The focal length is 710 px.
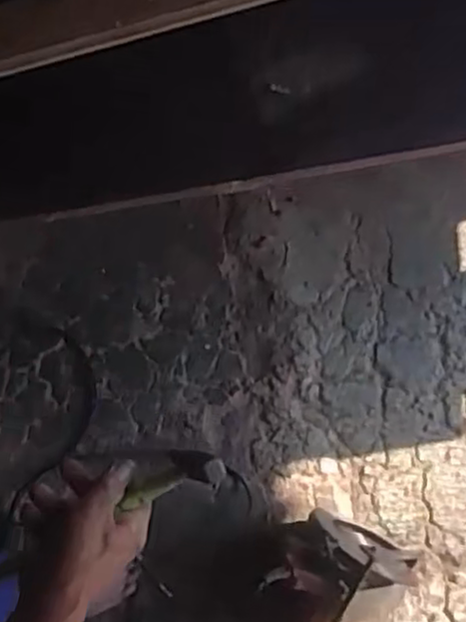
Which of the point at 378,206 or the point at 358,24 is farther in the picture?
the point at 378,206

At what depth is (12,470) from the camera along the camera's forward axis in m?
1.271

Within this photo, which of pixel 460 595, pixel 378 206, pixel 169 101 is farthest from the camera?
pixel 378 206

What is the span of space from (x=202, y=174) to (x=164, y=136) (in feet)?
0.165

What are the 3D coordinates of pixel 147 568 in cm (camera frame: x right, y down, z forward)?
(-15.4, 46.0, 123.3)

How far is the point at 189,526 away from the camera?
1.286m

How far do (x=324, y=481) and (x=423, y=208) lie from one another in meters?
0.569

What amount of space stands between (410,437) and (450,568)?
9.61 inches

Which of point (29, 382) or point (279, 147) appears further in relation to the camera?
point (29, 382)

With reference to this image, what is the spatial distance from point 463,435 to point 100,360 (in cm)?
70.1

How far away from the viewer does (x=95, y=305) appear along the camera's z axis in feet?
4.475

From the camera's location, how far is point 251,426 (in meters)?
1.338

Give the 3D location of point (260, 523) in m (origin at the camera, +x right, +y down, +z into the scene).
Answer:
(0.049, 0.394, 1.302)

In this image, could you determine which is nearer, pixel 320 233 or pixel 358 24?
pixel 358 24

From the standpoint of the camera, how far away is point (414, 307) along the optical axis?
4.638 ft

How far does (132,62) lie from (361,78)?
221 mm

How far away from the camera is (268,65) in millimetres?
673

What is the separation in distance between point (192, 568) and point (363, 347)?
52.3 cm

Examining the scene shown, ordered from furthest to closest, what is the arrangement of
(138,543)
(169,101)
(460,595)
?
(460,595) > (169,101) > (138,543)

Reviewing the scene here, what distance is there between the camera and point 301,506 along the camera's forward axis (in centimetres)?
132.1

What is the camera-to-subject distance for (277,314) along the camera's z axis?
138.5 centimetres

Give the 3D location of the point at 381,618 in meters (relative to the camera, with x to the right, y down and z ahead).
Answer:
(0.266, 0.558, 1.293)

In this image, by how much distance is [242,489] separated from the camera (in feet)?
4.312
